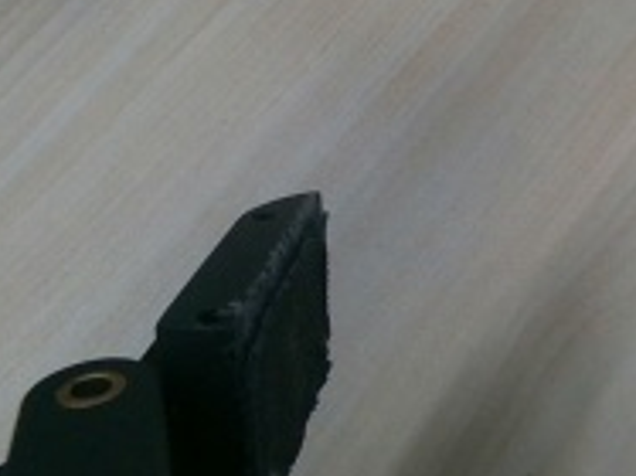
the surface at (93, 76) camera depth - 180 millimeters
the surface at (205, 134) vs the surface at (579, 307) nearer - the surface at (579, 307)
the surface at (358, 158) camera range - 162 millimeters
the surface at (437, 324) z-depth - 148 millimeters
measured depth of the surface at (511, 15) - 165 millimeters
the surface at (426, 440) depth from viewpoint - 142 millimeters
Euclidean distance the surface at (437, 324) to the surface at (205, 134) - 67 millimeters
